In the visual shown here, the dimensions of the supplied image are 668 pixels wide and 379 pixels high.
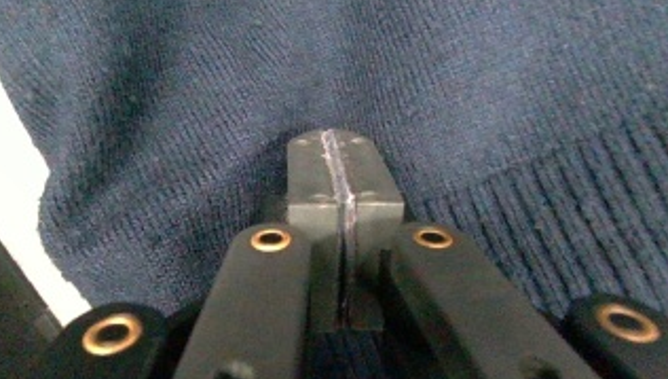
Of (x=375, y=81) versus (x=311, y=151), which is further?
(x=375, y=81)

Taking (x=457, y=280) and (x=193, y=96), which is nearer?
(x=457, y=280)

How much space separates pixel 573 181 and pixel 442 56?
52 mm

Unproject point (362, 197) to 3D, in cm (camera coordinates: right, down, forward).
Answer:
(0.5, 0.2, 9.0)

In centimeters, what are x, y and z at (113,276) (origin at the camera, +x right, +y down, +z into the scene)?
(-7.3, 2.9, 14.5)

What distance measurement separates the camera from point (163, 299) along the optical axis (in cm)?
14.4

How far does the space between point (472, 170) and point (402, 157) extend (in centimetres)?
2.1

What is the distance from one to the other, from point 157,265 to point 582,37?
142 mm

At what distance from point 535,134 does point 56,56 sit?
0.15 m

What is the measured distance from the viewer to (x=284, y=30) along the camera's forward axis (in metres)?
0.15

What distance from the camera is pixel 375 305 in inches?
3.74

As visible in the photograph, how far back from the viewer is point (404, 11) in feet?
0.47

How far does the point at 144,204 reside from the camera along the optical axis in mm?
144

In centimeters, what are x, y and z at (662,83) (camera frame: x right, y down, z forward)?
(8.6, -2.8, 12.6)

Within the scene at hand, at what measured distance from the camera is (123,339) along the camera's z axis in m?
0.06

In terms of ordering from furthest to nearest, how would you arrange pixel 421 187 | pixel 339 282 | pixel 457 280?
pixel 421 187, pixel 339 282, pixel 457 280

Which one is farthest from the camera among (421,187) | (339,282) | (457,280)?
(421,187)

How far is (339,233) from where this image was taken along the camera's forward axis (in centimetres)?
9.1

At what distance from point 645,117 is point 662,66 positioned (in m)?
0.01

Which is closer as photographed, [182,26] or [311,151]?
[311,151]

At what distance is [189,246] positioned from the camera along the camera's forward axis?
14.4cm

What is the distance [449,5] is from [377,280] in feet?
0.30

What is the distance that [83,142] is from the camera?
0.14 meters
